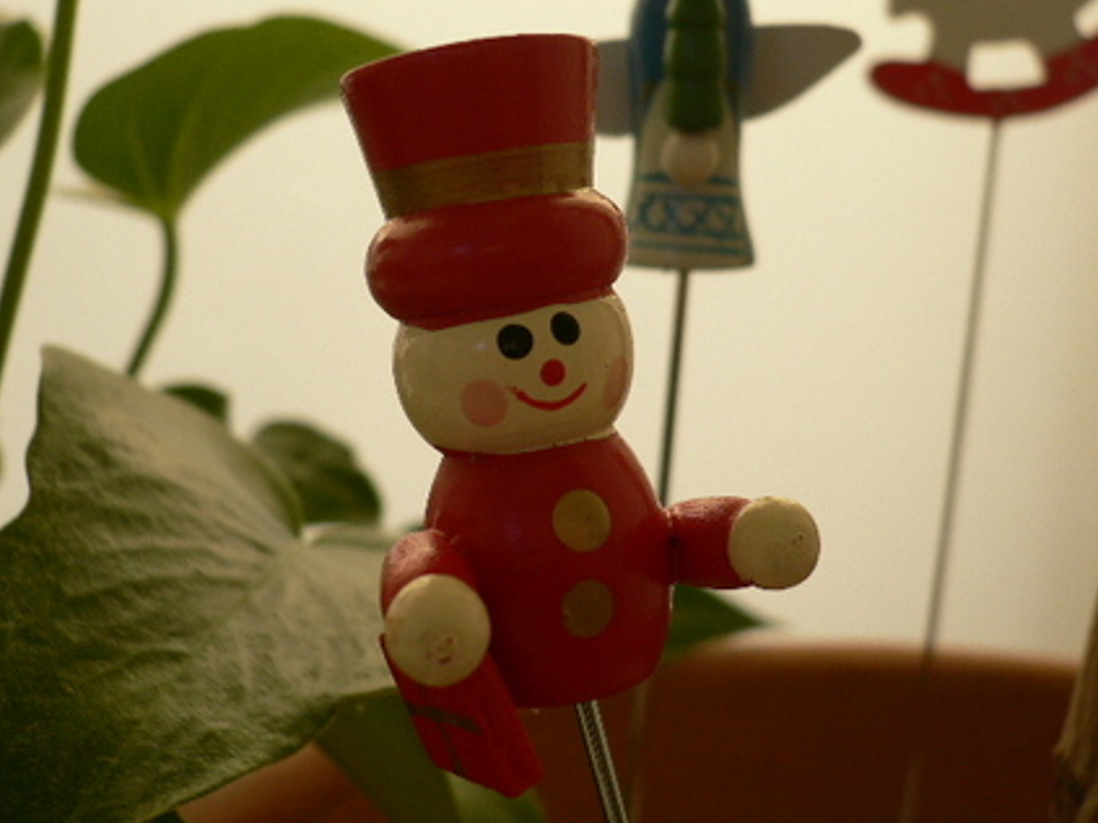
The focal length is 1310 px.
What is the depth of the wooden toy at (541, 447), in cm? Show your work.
Edges: (559, 35), (617, 822)
Real size ~ 11.5 cm
Size in the image = sqrt((617 - 559)**2 + (822 - 35)**2) = 789 px
Distance = focal length * real size / size in the image = 1310 * 11.5 / 789 = 19.1 cm
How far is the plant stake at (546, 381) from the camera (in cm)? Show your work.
Edges: (561, 36), (615, 822)
Real size ~ 11.5 cm
Size in the image = sqrt((615 - 561)**2 + (822 - 36)**2) = 788 px
Distance = focal length * real size / size in the image = 1310 * 11.5 / 788 = 19.1 cm
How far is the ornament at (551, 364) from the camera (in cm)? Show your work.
Edges: (560, 32), (618, 822)
Real size ~ 11.5 cm
Size in the image = sqrt((618 - 560)**2 + (822 - 32)**2) = 792 px
Distance = focal length * real size / size in the image = 1310 * 11.5 / 792 = 19.0 cm
